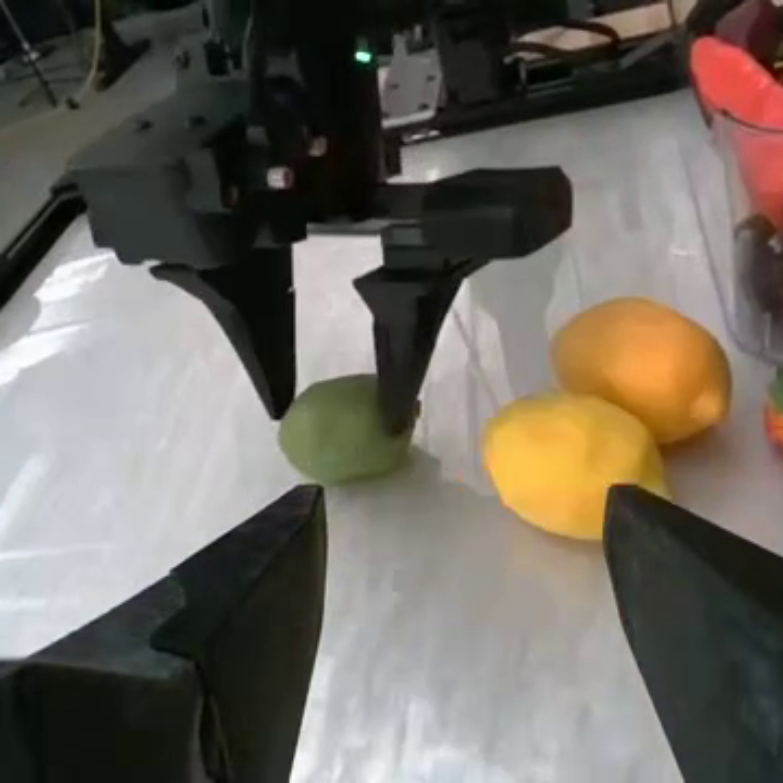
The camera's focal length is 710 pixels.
- How far ahead along the tool axis is the orange fruit located at (647, 364) from the TCP?
[a] 5.5 inches [b] 11.6 inches
- [a]
- pointing line of jaws within 1.1 inches of the yellow lemon located at (570, 462)
[a] No [b] Yes
- [a]
- Which way, and how far, should the hand shift sideways to be centered on the orange fruit located at (647, 364)?
[a] left: 3.0 inches [b] right: 3.0 inches
- [b]
- how far ahead of the gripper tips is the yellow lemon located at (570, 462) along its axis
[a] 2.6 inches [b] 7.5 inches [c] 4.4 inches [d] 1.5 inches
- [c]
